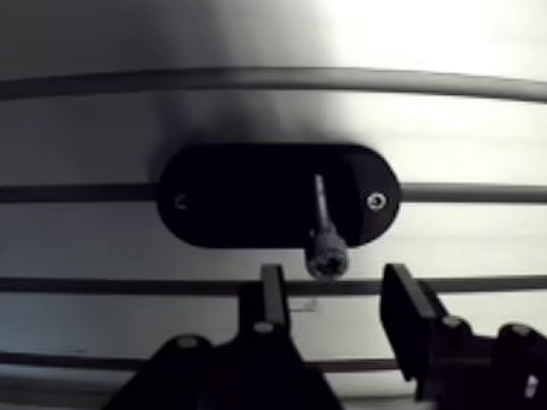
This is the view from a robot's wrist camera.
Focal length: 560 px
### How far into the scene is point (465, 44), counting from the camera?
217mm

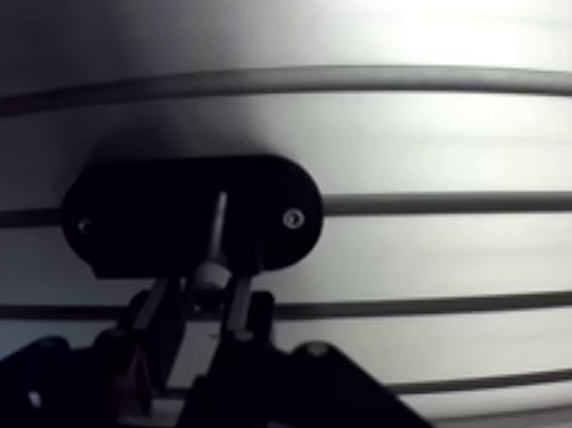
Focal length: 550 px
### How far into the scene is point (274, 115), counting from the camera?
197mm

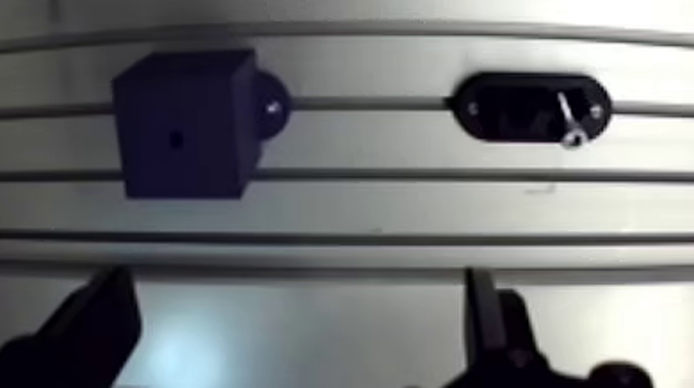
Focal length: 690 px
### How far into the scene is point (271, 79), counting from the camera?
437mm

